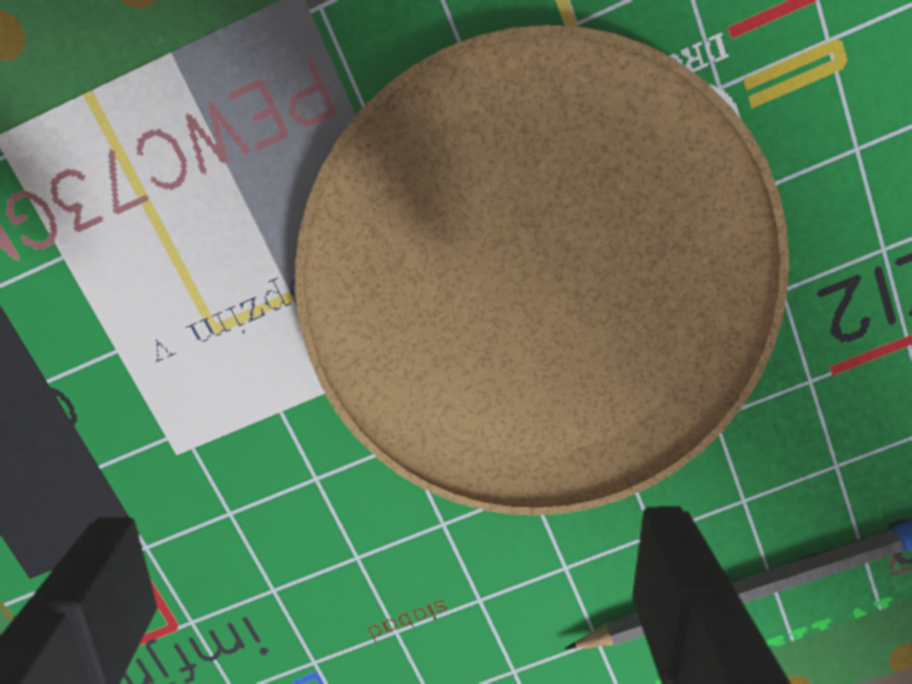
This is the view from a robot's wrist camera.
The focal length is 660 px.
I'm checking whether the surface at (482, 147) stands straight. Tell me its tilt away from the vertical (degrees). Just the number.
90
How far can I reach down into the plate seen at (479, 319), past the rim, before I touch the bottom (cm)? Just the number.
0.7
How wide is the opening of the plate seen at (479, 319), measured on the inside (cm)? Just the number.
12.7
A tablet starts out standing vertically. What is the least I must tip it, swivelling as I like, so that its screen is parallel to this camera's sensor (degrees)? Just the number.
76
